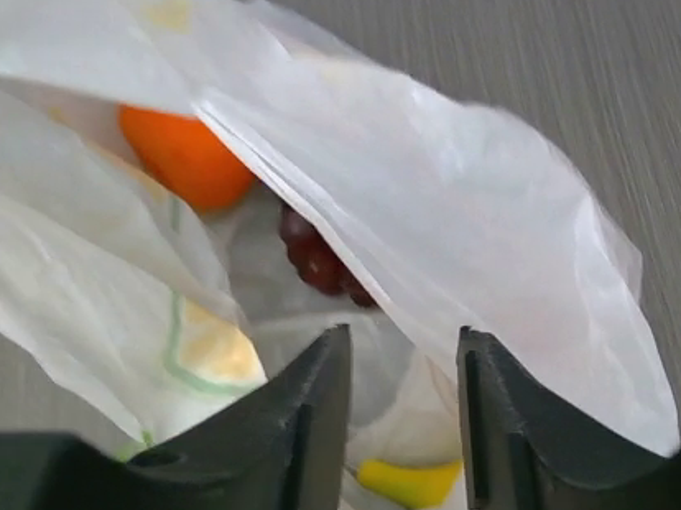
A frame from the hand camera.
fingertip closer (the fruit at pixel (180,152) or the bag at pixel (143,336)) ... bag
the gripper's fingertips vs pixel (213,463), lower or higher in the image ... higher
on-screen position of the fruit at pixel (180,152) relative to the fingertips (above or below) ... above
